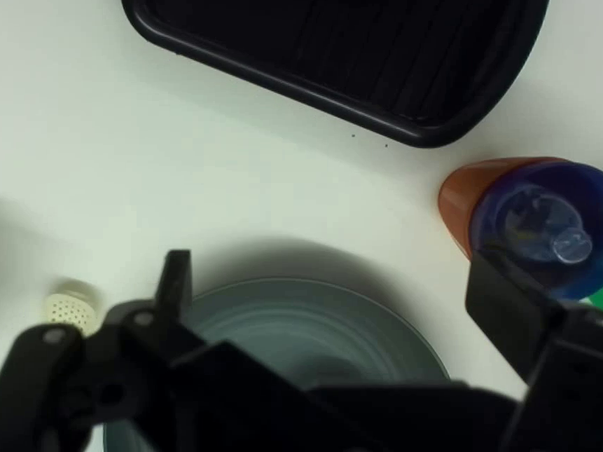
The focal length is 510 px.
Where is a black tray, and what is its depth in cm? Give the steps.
Location: (383, 32)
Edge pixels: (163, 47), (531, 47)
Apparent size = 531 − 163 = 368 px
Physical size ≈ 22.2 cm
Distance = focal length × physical size ÷ apparent size = 510 × 22.2 ÷ 368 = 30.8 cm
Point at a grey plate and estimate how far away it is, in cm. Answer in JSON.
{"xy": [312, 328], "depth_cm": 37.2}
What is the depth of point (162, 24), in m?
0.319
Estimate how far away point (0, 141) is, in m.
0.361
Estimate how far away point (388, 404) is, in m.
0.091
